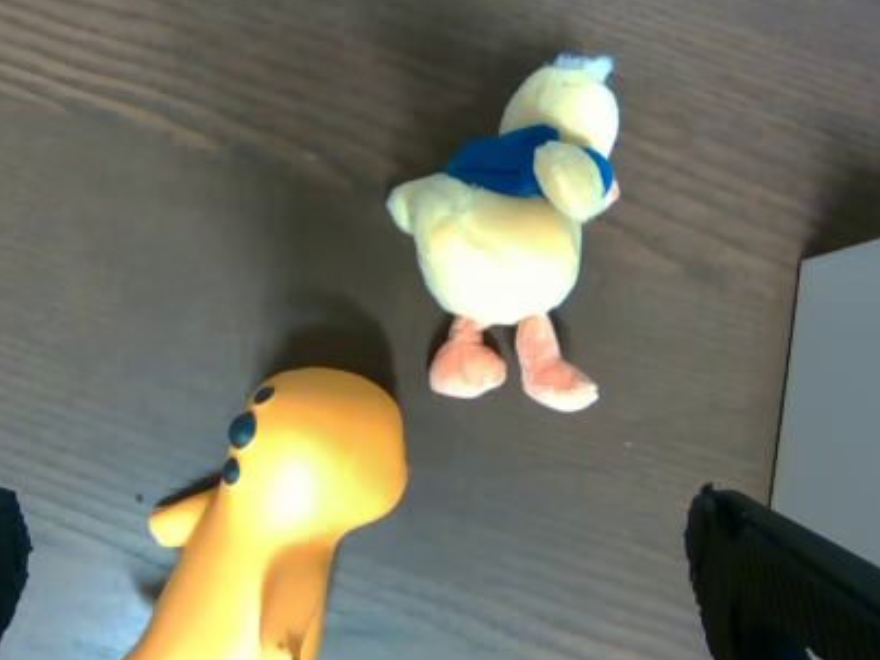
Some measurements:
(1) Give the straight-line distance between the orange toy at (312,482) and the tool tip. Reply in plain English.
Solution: Estimated at 15.3 cm.
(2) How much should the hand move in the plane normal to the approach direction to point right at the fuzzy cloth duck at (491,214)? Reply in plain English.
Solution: Shift 5.3 cm right and 2.3 cm down.
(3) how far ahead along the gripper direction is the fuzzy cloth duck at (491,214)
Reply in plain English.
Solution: It's 17.6 cm.
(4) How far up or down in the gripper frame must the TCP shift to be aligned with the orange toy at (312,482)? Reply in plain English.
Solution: The gripper should go 9.8 cm down.
